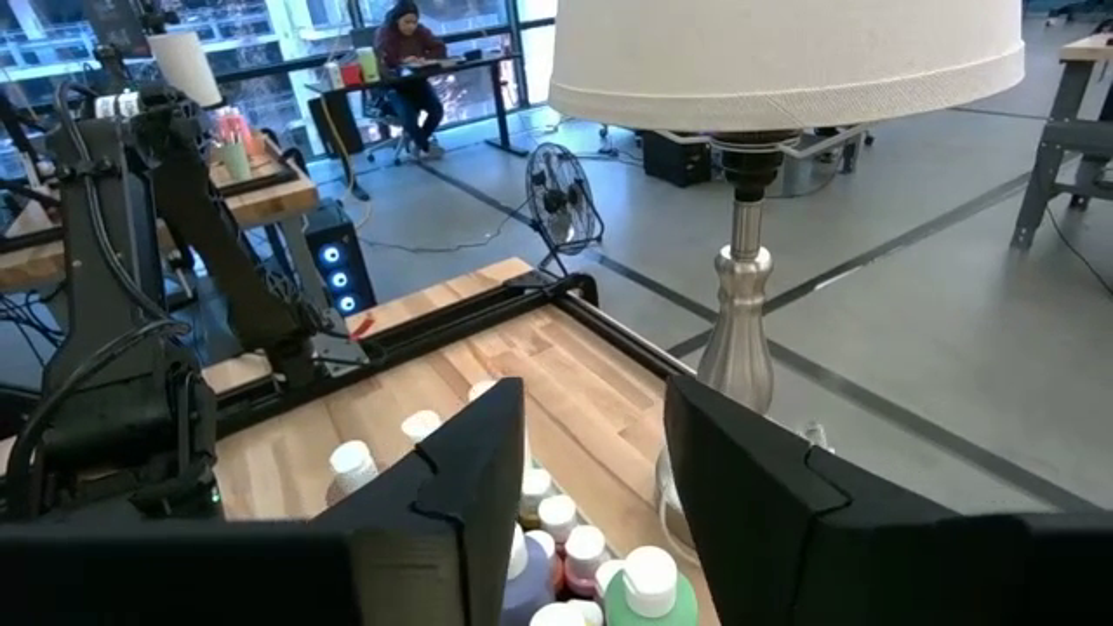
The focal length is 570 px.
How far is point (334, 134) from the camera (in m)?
4.305
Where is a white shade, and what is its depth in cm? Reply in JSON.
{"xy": [670, 63], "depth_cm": 24.6}
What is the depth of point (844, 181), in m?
3.479
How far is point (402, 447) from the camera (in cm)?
62.8
